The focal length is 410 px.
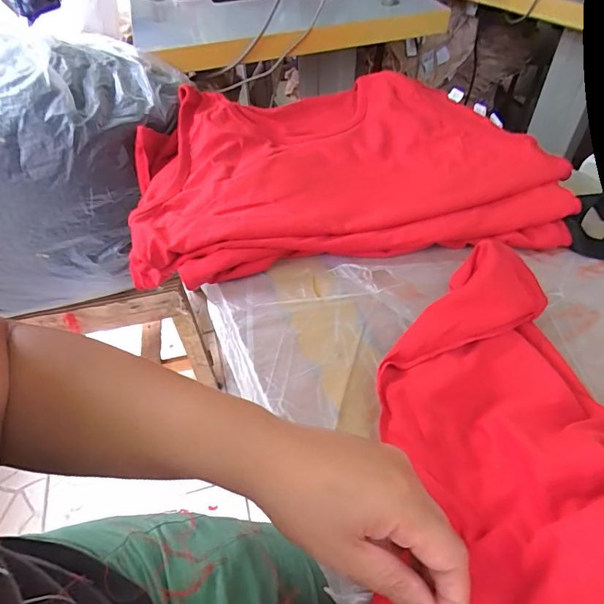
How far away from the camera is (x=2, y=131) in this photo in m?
0.493

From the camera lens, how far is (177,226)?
43.8 cm

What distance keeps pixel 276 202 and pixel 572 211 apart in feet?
1.071

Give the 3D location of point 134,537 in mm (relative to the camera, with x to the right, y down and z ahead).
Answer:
(-148, 207, 360)

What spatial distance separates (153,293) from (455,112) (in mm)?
547

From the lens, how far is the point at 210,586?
33.5 cm

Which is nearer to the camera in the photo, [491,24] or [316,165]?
[316,165]

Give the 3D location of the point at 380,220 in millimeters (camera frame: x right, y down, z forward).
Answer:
(89, -92, 463)

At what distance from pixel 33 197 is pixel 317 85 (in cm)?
62.6

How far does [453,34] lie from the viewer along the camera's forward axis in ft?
3.419

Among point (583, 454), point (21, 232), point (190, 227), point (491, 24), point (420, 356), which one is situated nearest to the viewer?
point (583, 454)

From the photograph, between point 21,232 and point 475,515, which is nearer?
point 475,515

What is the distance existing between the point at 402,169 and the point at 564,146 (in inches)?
25.66

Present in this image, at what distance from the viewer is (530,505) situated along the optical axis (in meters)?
0.261

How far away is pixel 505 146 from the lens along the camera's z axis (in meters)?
0.500

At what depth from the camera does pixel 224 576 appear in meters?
0.344

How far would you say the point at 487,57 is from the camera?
3.723ft

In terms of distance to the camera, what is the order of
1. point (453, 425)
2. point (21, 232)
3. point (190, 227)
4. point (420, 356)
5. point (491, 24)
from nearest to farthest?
point (453, 425), point (420, 356), point (190, 227), point (21, 232), point (491, 24)

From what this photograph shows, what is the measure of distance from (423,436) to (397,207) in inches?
10.81

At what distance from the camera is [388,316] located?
0.397 metres

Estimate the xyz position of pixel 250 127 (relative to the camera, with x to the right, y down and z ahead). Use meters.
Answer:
(-0.074, -0.250, 0.586)

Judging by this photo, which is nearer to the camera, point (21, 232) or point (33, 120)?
point (33, 120)

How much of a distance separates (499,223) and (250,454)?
0.378 meters
